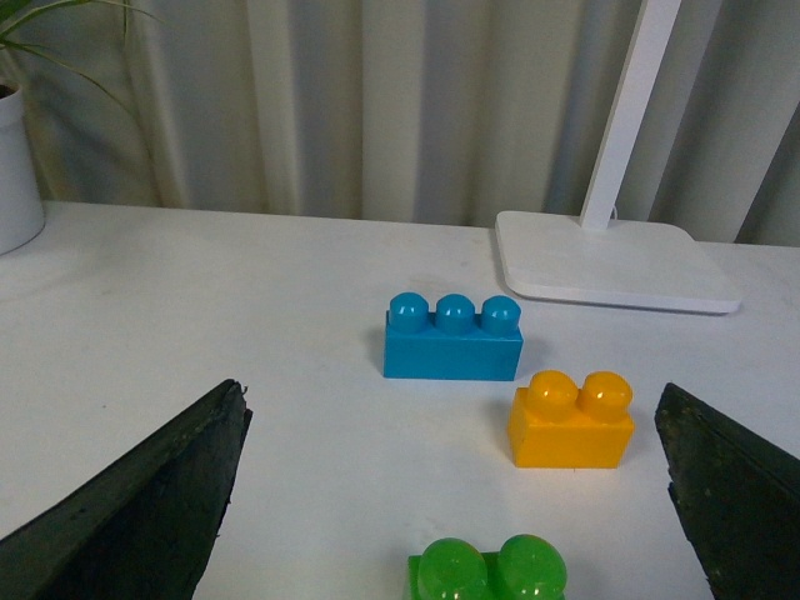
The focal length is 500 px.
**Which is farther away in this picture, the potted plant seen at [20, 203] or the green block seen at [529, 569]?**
the potted plant

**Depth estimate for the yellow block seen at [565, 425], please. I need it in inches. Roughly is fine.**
roughly 11 in

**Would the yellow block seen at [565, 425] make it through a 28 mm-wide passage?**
no

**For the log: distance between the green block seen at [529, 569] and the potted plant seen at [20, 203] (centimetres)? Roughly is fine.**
roughly 55 cm

